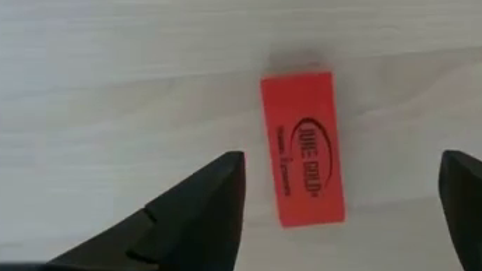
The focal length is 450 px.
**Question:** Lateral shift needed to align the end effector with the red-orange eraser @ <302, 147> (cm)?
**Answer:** 0.8 centimeters left.

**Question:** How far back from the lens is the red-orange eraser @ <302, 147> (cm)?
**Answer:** 13.2 centimeters.

